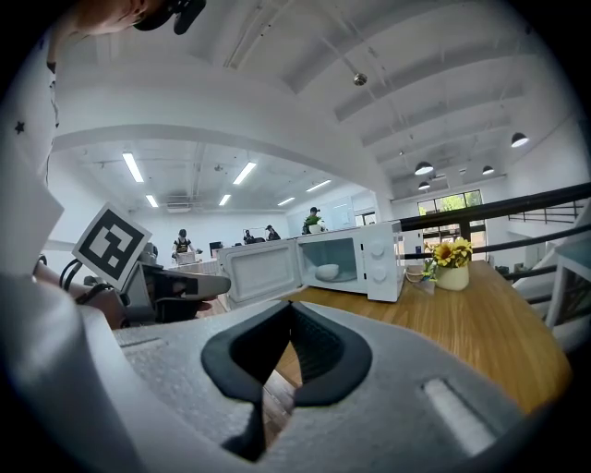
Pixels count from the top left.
Q: Report the depth value at pixel x=377, y=258.
[1] 212mm
[2] 712mm
[3] 1303mm
[4] 389mm
A: [4] 389mm
Q: Which object lies further away from the lens, pixel x=374, y=304 or pixel x=213, y=136?
[1] pixel x=374, y=304
[2] pixel x=213, y=136
A: [2] pixel x=213, y=136
Q: Camera-wise, pixel x=219, y=263 or pixel x=211, y=285, which is closer?
[1] pixel x=219, y=263
[2] pixel x=211, y=285
A: [2] pixel x=211, y=285
Q: Could you estimate how far pixel x=361, y=205 is from the camera?
[1] 4872mm
[2] 2444mm
A: [1] 4872mm
Q: What's the z-distance of pixel x=201, y=174 from the camera?
[1] 3557mm
[2] 5502mm
A: [1] 3557mm
Q: Tell me the distance between pixel x=201, y=174 and pixel x=361, y=205.
[1] 5491mm
[2] 10894mm
A: [1] 5491mm
Q: How much is the distance from pixel x=213, y=136 to pixel x=219, y=263?
[1] 2695mm
[2] 9451mm
[3] 5047mm
[4] 1439mm
A: [4] 1439mm
